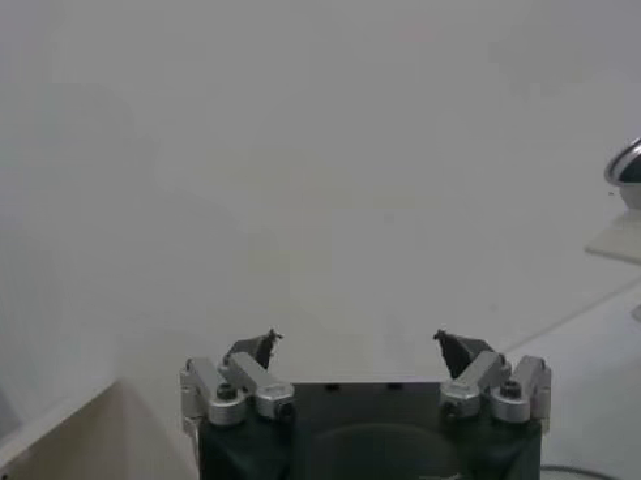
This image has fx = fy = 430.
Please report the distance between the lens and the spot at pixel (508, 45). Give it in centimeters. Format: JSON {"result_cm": 54.1}
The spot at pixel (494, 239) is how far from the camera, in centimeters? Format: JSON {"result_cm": 57.9}
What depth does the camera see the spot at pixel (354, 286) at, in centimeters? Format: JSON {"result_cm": 60.2}
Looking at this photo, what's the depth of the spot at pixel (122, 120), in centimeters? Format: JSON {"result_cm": 59.6}
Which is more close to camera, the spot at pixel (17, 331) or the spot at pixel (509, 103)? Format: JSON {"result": "spot at pixel (509, 103)"}
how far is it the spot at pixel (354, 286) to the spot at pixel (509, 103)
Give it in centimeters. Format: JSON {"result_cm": 31.9}
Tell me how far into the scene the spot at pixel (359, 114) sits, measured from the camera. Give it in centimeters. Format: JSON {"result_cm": 56.8}
